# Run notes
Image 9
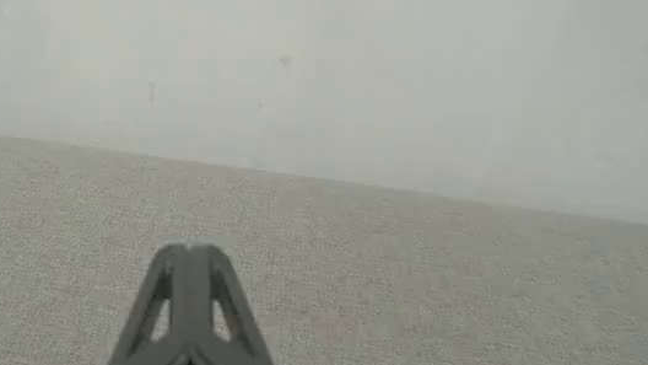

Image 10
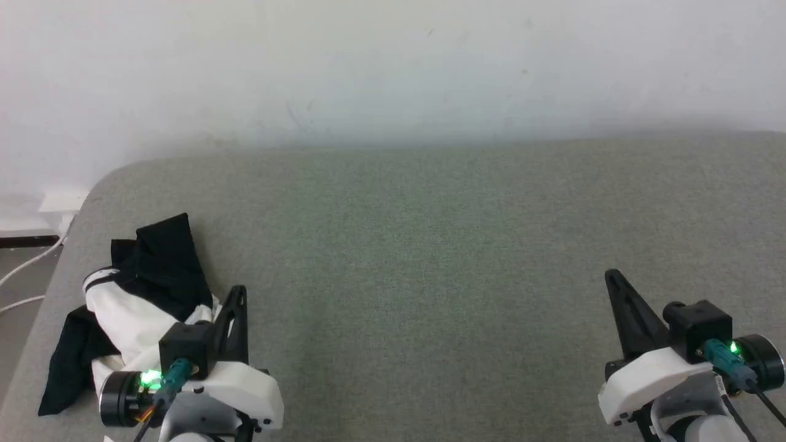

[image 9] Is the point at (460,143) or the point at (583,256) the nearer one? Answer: point at (583,256)
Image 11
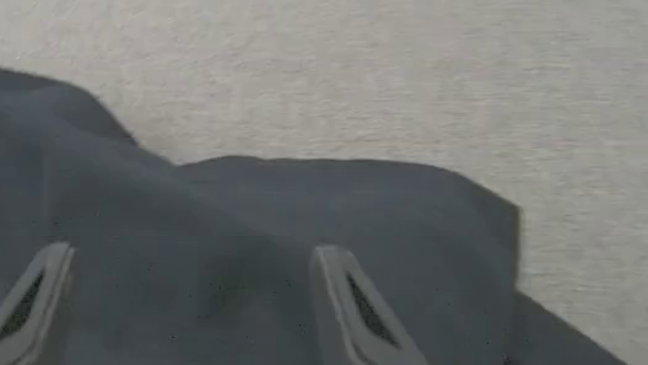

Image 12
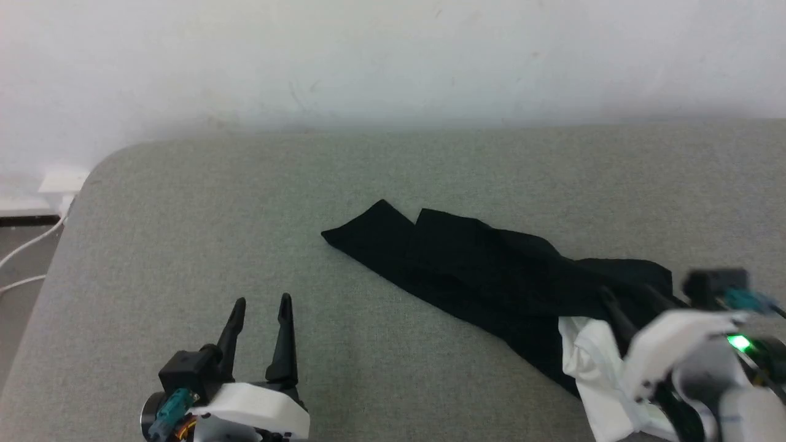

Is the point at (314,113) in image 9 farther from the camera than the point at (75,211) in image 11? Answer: yes
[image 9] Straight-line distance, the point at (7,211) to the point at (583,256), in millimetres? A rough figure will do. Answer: 384
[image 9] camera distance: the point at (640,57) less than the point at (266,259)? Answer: no
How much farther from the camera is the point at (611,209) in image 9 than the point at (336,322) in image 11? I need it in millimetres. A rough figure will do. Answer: 579
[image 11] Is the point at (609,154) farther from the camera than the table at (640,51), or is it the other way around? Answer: table at (640,51)
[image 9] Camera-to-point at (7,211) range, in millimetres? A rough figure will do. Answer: 346
